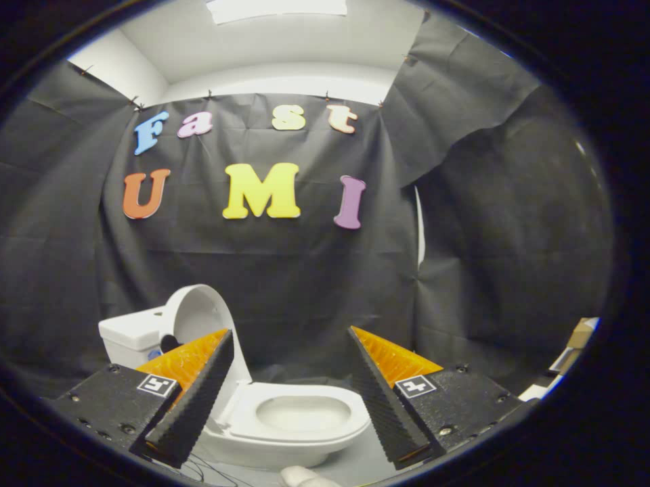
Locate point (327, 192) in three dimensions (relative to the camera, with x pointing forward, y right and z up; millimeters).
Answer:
(1088, 17, 298)

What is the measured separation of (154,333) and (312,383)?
1.085 metres

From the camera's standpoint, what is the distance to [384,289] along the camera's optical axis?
3.602 ft

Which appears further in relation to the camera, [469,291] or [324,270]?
[324,270]

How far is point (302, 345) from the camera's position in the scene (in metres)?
1.062

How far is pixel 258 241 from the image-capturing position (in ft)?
3.321

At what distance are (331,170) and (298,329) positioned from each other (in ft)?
3.205

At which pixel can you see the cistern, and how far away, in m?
(128, 337), 0.217 m

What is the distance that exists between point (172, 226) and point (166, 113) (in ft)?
2.948

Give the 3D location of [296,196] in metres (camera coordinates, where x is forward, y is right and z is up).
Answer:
(1.054, -0.135, 0.268)

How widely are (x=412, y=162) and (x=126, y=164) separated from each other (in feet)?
5.335

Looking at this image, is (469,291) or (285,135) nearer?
(469,291)

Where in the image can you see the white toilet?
(288,419)

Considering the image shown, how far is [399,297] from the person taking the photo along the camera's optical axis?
3.562ft

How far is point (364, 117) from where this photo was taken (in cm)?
117.2

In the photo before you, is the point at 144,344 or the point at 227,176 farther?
the point at 227,176

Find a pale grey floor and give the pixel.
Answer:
(355, 467)

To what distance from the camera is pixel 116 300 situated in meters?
0.755

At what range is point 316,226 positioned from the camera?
1.079 meters

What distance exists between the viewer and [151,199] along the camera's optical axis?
0.854m
